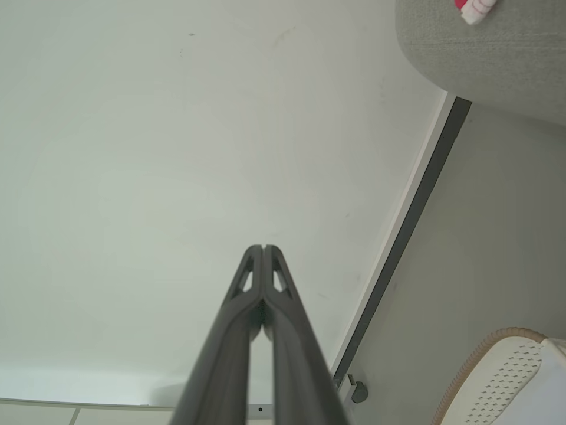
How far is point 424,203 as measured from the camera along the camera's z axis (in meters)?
0.752

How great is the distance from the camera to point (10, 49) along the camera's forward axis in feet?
1.604

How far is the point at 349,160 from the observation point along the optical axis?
67.7 cm

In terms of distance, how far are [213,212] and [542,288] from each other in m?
0.644

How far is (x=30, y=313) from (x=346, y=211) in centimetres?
95.1

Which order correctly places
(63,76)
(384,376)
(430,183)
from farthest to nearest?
1. (384,376)
2. (430,183)
3. (63,76)

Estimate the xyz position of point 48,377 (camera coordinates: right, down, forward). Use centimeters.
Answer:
(-83.6, 58.4, 90.6)

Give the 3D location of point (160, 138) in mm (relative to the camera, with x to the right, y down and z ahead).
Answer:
(-258, -155, 601)

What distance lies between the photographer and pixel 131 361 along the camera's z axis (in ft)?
2.991

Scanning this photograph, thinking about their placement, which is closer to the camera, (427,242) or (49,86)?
(49,86)

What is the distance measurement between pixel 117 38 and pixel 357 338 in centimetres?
103.2

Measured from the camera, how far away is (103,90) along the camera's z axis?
1.788 feet

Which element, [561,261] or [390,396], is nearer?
[561,261]

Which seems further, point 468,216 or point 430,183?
point 430,183

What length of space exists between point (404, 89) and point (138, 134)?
0.555 meters

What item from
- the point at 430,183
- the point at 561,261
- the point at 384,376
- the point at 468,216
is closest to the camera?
the point at 561,261

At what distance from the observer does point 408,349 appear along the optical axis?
74.6cm

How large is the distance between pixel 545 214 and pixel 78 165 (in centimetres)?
88.2

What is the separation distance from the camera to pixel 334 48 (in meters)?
0.568

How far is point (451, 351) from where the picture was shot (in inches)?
24.19

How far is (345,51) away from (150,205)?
0.527 metres

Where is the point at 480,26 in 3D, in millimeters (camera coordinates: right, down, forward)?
(147, -139, 225)

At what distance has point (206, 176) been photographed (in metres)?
0.653
